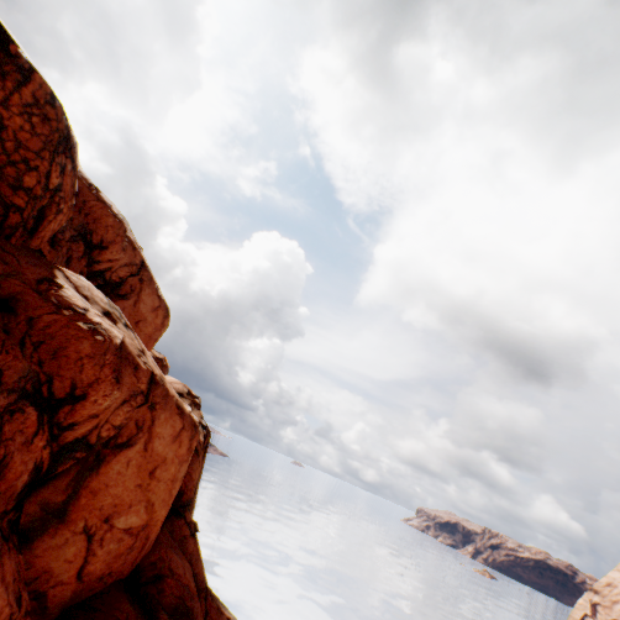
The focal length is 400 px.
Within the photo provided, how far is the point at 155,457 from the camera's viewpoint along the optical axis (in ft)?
64.6

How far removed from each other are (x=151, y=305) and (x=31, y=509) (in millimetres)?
21695

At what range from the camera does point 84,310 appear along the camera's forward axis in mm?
14645

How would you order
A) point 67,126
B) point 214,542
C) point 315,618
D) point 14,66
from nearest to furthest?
point 14,66 → point 67,126 → point 315,618 → point 214,542

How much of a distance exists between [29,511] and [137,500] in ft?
18.0

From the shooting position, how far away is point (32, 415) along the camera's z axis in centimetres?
1198

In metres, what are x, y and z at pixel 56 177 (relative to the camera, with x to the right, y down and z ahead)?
(-9.99, -5.14, 15.41)

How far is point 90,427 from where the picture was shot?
13941 mm

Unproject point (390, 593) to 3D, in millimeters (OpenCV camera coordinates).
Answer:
(12421, 44269, 59552)

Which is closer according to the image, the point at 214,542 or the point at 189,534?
the point at 189,534

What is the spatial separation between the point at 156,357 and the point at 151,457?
125 ft

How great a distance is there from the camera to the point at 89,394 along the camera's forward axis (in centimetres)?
1369

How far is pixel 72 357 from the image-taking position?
13.1 meters

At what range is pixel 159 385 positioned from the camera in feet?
65.9

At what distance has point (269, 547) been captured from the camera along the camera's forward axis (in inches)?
2207

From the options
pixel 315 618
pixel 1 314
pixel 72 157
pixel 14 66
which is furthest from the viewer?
pixel 315 618

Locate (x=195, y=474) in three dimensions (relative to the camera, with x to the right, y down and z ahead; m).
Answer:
(-9.17, 13.23, 30.41)

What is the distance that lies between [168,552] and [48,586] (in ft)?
25.5

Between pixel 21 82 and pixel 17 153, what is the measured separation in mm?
2321

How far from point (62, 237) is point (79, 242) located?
9.65ft

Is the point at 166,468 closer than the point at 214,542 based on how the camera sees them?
Yes

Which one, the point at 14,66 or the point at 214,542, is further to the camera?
the point at 214,542

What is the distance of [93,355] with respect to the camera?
44.9ft
